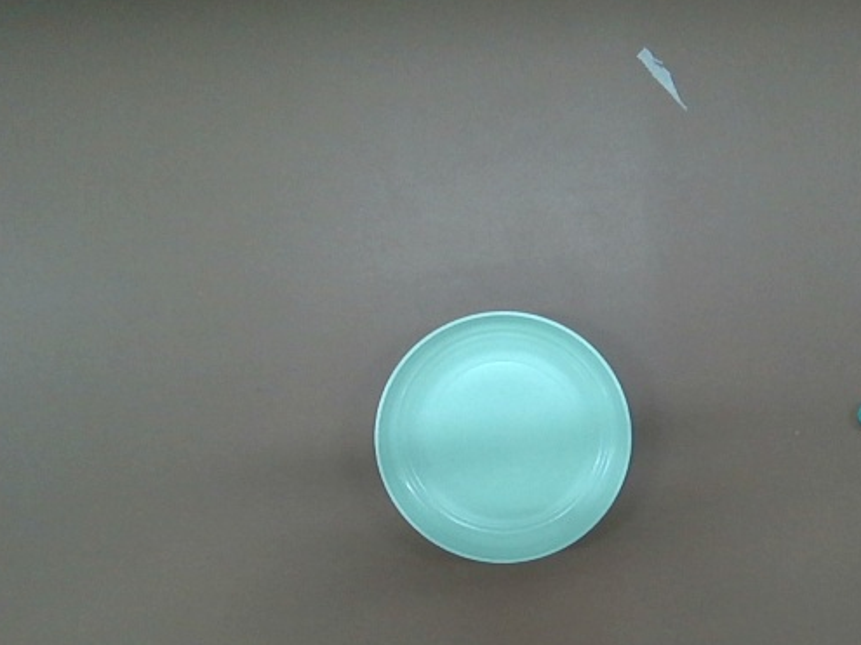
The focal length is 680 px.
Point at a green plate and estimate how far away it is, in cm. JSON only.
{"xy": [503, 433], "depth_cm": 54.4}
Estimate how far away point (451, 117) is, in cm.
50.8
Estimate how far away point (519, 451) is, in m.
0.546
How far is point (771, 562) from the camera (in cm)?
56.7
